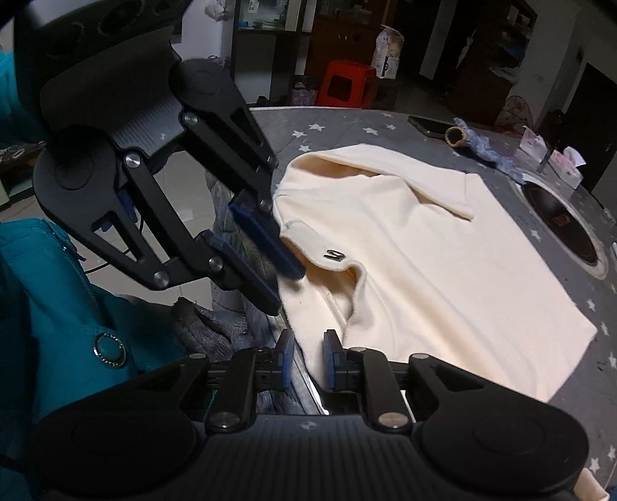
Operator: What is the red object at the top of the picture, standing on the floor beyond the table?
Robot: A plastic stool
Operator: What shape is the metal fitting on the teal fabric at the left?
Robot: A round ring
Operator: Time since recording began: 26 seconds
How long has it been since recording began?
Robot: It has been 26 seconds since recording began.
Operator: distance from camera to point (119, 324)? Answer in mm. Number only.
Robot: 185
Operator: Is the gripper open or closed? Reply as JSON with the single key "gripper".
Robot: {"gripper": "open"}
